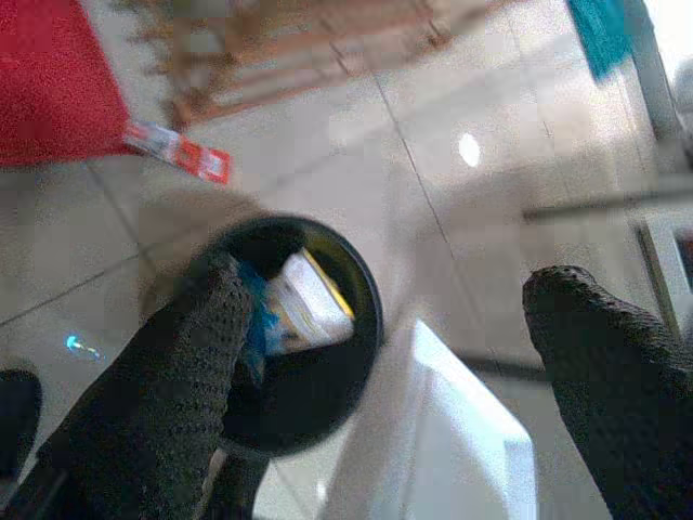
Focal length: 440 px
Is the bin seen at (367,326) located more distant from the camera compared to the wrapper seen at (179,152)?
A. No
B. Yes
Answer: A
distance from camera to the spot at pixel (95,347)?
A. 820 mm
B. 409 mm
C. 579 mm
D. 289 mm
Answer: C
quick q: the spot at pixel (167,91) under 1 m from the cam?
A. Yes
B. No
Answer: A
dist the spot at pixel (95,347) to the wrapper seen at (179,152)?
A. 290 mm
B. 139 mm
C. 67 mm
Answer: A
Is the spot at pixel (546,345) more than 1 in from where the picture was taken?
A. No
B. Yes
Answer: B
